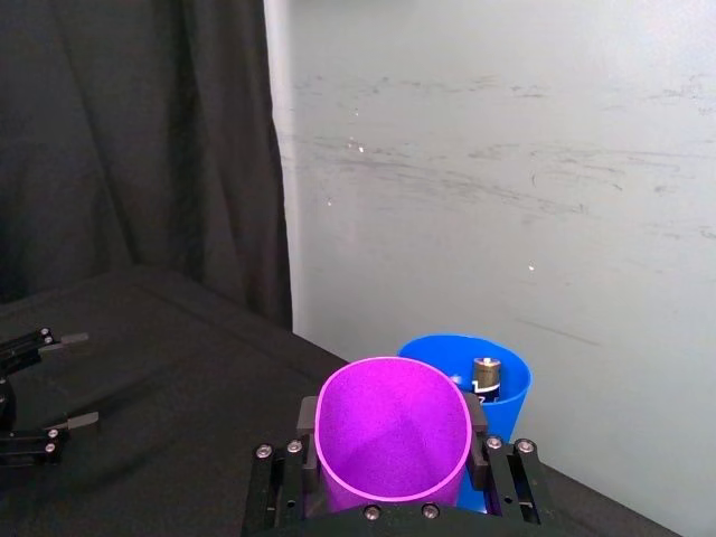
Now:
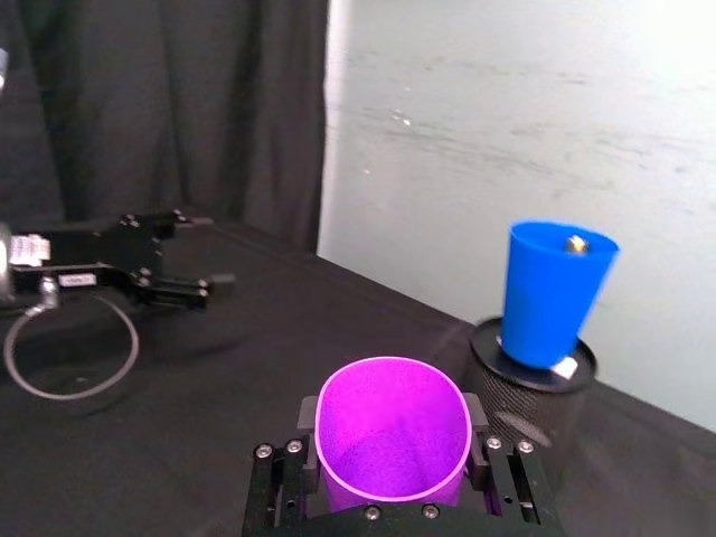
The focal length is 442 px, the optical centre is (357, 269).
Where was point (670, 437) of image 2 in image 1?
out of view
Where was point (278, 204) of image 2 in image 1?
[239, 246]
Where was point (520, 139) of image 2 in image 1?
[480, 162]
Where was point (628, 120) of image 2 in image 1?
[594, 135]
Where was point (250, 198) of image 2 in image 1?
[208, 244]
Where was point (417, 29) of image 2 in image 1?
[359, 49]
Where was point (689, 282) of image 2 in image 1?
[684, 314]
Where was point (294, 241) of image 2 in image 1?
[263, 282]
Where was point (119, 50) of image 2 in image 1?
[31, 114]
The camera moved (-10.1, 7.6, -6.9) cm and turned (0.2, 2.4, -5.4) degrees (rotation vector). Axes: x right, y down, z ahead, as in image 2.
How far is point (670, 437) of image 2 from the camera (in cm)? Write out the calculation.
Same point in image 1: out of view, so can't triangulate
Estimated depth: about 37.3 cm
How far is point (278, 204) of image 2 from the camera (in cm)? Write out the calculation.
Same point in image 1: (239, 246)
Lens distortion: small
With the camera's turn undone = (239, 246) rotated by (-0.2, -2.4, 5.4) degrees = (222, 235)
Shift in x = 222 - 278 = -56 px
Pixels from centre = 222 - 357 = -135 px
Depth = (focal length * move right - pixels from centre * move ahead) / shift = (442 * (-10.1) - (-135) * (-6.9)) / (-56) = (-4464.2 - 931.5) / (-56) = -5395.7 / (-56) = 96.4 cm
